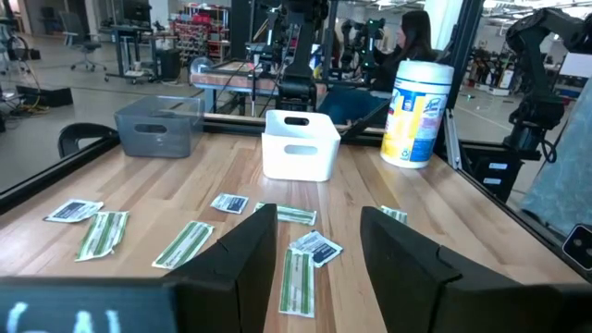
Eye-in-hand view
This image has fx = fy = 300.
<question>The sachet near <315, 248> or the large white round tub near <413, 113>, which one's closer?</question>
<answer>That's the sachet.</answer>
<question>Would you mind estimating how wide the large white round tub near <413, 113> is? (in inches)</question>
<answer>About 4.1 in across.</answer>
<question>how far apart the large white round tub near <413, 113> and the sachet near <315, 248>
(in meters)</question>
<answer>Close to 0.369 m.</answer>
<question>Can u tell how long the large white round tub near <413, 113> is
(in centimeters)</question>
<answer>Looks like 21.4 cm.</answer>
